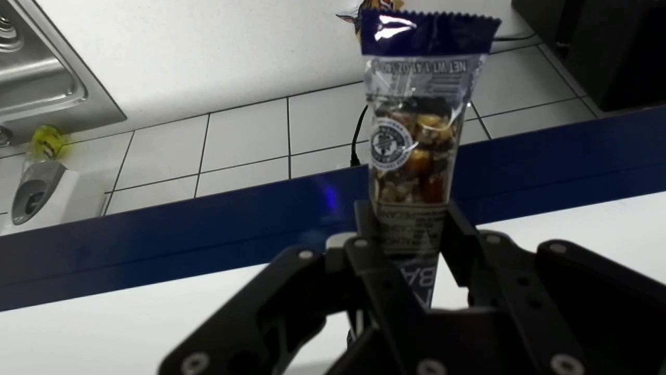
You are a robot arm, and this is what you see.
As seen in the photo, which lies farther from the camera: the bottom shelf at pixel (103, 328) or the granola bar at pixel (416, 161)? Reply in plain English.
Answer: Ranking the bottom shelf at pixel (103, 328) and the granola bar at pixel (416, 161) by depth, the farther comes out as the bottom shelf.
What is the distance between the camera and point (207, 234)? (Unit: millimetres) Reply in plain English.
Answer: The estimated depth of point (207, 234) from the camera is 287 millimetres.
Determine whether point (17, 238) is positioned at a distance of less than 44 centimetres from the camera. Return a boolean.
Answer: true
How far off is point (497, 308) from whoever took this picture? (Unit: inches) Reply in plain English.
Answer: Point (497, 308) is at a depth of 3.8 inches.
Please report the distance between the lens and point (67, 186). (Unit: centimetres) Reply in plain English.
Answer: Point (67, 186) lies at roughly 74.6 centimetres from the camera.
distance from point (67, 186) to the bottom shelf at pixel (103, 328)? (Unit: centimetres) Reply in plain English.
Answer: The 3D distance between point (67, 186) and the bottom shelf at pixel (103, 328) comes to 56.6 centimetres.
